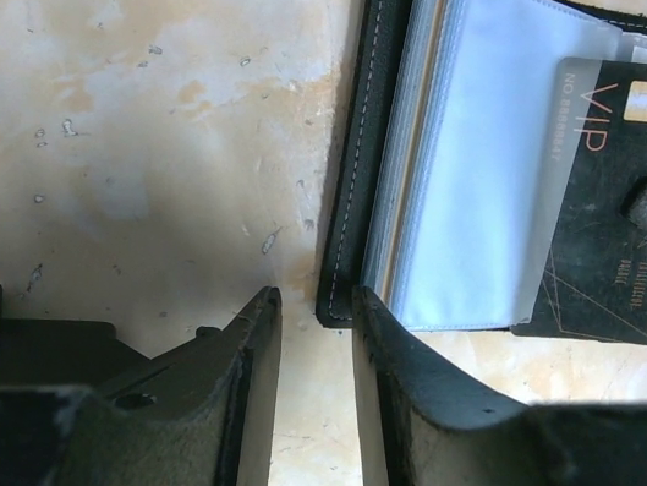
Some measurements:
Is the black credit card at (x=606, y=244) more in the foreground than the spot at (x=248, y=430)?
no
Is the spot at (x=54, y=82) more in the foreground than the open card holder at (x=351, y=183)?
yes
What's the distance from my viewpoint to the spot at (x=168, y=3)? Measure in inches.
around 5 in
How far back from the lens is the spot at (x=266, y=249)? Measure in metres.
around 0.15 m
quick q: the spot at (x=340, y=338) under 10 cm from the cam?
no
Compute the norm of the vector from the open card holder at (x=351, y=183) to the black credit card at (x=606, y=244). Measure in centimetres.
around 8 cm
